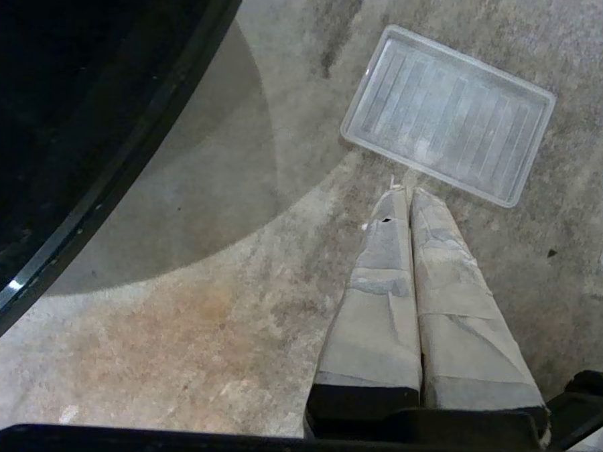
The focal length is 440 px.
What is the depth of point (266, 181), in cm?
61.0
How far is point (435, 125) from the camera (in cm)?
63.1
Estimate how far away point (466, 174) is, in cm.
62.6
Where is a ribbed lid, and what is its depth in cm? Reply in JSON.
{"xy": [449, 114], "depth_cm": 63.4}
